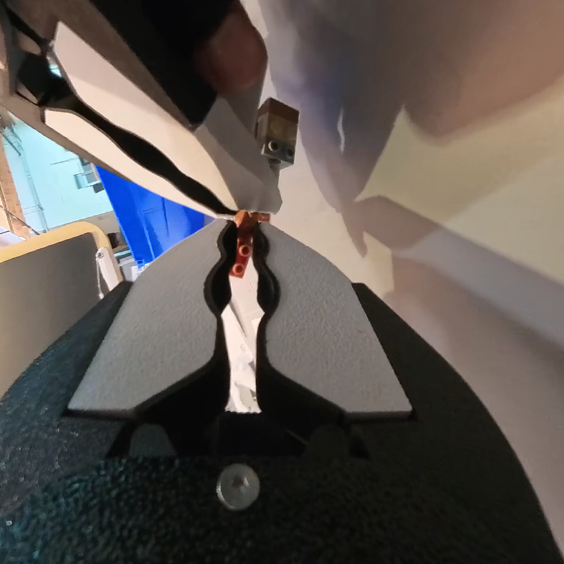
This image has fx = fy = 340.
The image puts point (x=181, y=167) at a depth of 11.4 cm.
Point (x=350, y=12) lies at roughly 11.3 cm from the camera.
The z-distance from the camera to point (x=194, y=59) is 9.3 cm.
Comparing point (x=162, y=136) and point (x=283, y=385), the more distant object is point (x=162, y=136).
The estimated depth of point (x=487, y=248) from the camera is 10.5 cm.
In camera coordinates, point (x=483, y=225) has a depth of 10.3 cm.
